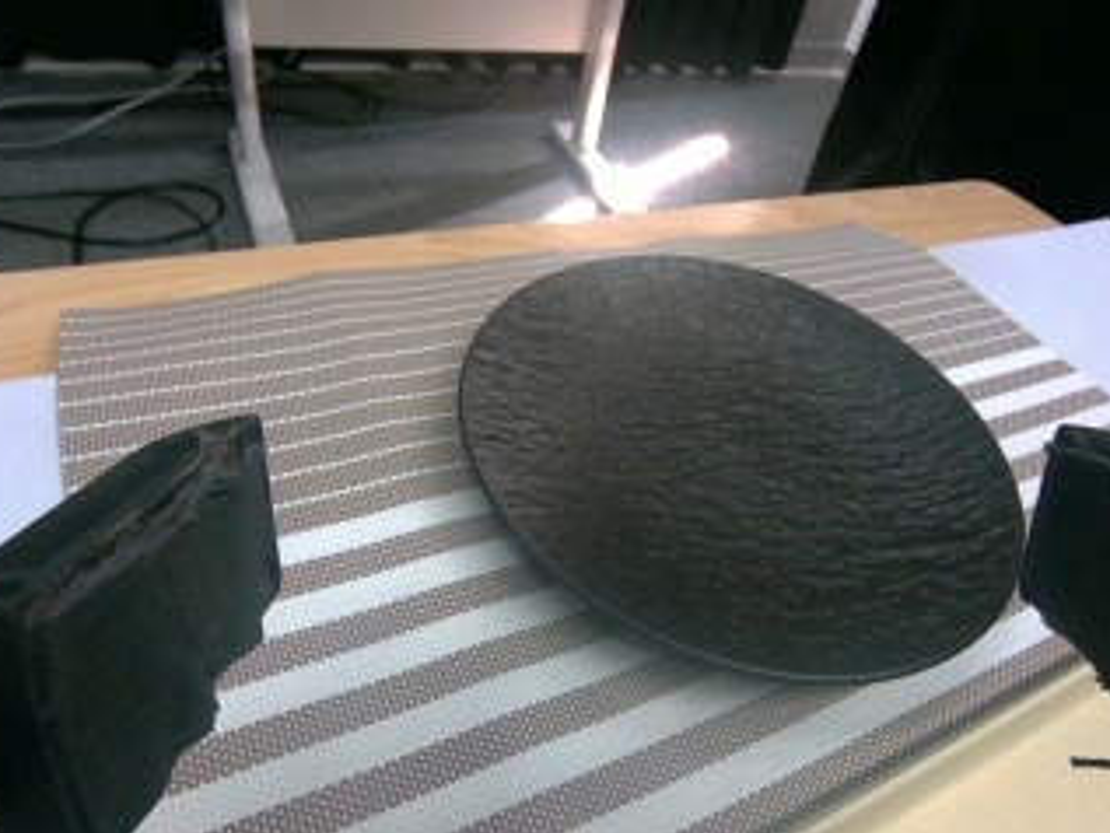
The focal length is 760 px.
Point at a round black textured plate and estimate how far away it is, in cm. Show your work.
Pixel: (744, 470)
Edges: (477, 335), (1006, 600)
Size in pixels = sqrt((1006 - 477)^2 + (600 - 335)^2) = 592 px
Physical size ≈ 20.1 cm
Depth = focal length * physical size / size in pixels = 760 * 20.1 / 592 = 25.8 cm
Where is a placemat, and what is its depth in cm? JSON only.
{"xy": [446, 708], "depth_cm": 20.7}
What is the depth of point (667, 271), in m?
0.347
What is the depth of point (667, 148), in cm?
200.3
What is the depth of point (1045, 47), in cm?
115.2
